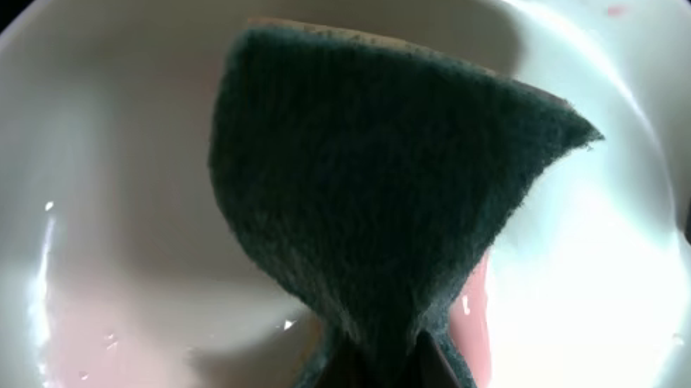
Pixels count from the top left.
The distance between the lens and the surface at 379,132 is 7.8 cm.
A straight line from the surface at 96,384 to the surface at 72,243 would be 3.6 cm long.
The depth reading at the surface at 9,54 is 9.0 cm.
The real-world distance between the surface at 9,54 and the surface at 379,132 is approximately 7.1 cm.
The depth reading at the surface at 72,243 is 10.9 cm.
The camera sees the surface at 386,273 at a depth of 8.0 cm.
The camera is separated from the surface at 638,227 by 11.6 cm.
